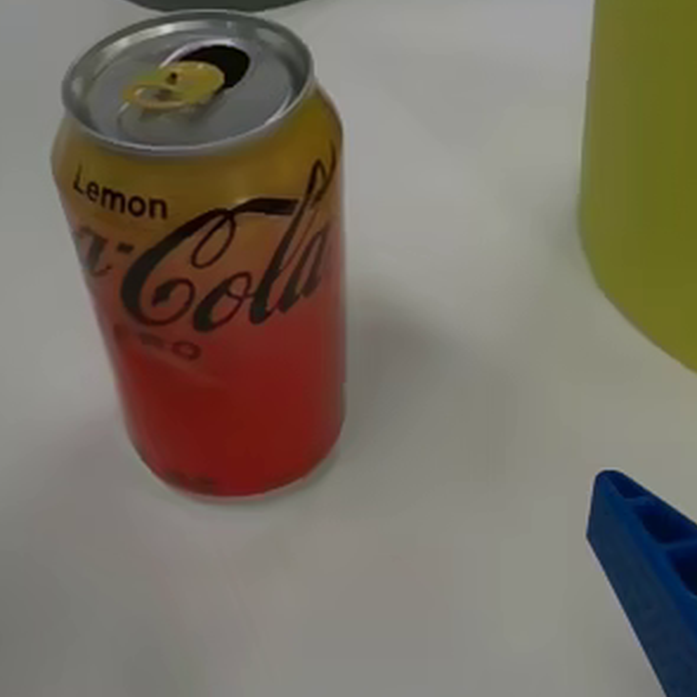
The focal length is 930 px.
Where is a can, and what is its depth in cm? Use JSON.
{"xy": [204, 258], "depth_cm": 19.3}
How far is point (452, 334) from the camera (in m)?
0.303
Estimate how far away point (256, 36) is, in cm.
21.0
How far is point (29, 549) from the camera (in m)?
0.256
